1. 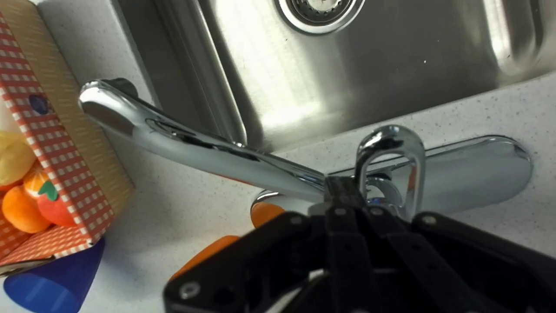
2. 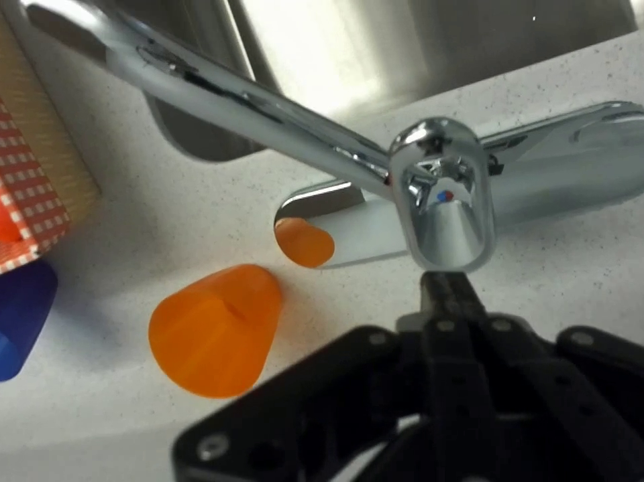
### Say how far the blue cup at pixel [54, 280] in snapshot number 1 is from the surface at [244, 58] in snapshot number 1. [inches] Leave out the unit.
13.5

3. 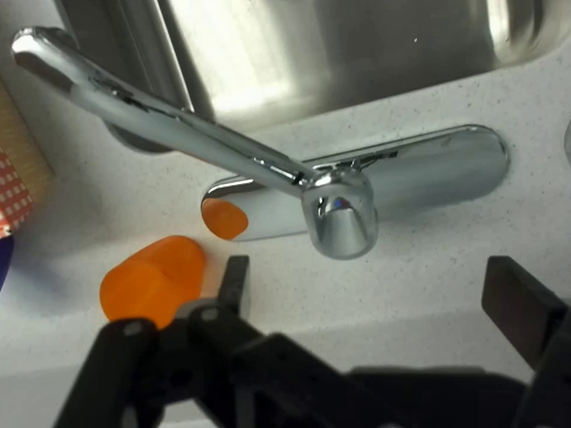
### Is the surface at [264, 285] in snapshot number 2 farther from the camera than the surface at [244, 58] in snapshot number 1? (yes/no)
No.

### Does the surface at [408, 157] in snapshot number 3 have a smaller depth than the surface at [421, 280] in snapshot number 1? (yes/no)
No.

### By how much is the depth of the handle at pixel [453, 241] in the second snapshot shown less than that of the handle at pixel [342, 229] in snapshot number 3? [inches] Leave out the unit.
1.6

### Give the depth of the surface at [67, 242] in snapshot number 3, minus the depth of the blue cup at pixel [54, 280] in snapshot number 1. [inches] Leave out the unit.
4.4

